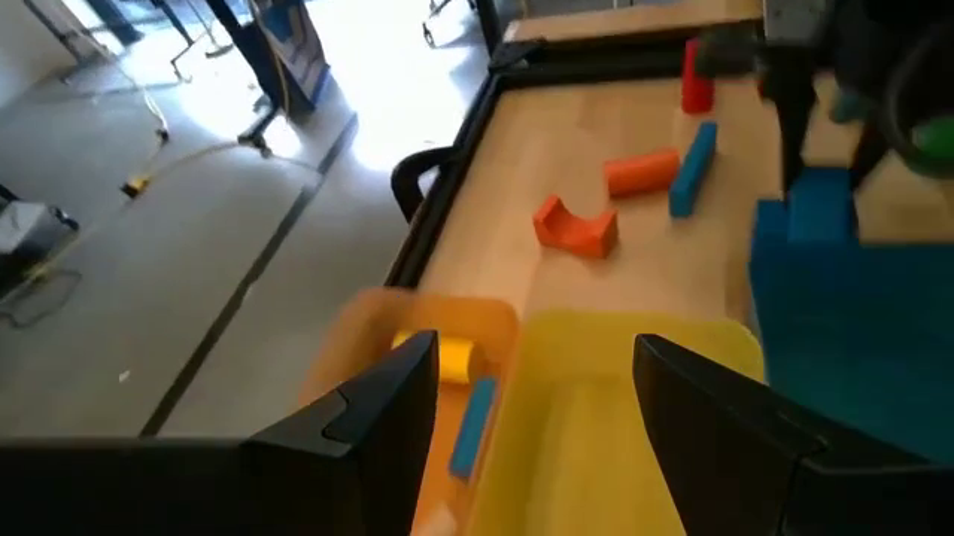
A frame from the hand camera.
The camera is 30.9 centimeters above the work surface.
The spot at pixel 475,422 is 3.2 centimeters above the work surface.
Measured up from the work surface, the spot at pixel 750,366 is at 5.9 centimeters.
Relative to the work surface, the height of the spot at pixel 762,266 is 5.9 centimeters.
